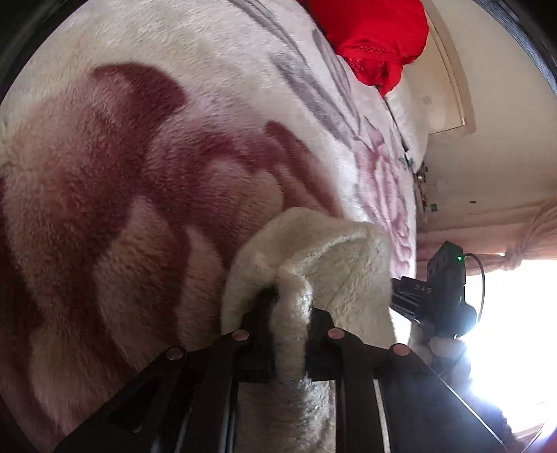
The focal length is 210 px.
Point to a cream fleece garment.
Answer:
(313,251)

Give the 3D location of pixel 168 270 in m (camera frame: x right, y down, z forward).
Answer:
(-0.052, 0.016, 0.090)

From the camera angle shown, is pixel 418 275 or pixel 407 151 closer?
pixel 407 151

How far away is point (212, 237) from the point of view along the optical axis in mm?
110

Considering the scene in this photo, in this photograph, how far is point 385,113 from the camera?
63.3cm

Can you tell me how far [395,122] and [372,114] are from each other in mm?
350

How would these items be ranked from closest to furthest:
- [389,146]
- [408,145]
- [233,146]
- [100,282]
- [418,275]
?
1. [100,282]
2. [233,146]
3. [389,146]
4. [408,145]
5. [418,275]

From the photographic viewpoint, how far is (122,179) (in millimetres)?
74

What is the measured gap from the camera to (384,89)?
549mm

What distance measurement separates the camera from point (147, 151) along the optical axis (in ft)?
0.274

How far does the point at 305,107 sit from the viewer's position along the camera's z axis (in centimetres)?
21.2

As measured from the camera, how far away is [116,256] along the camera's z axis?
7.0 centimetres

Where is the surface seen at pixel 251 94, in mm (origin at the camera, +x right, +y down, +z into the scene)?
(-24, -112, 145)

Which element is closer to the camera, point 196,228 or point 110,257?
point 110,257

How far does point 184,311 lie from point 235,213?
6.2 centimetres

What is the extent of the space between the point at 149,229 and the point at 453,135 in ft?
4.997

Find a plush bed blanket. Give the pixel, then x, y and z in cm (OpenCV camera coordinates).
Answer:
[139,157], at (-6.7, -3.7, 8.1)

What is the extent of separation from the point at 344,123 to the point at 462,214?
5.230 ft

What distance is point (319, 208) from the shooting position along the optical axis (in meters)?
0.201
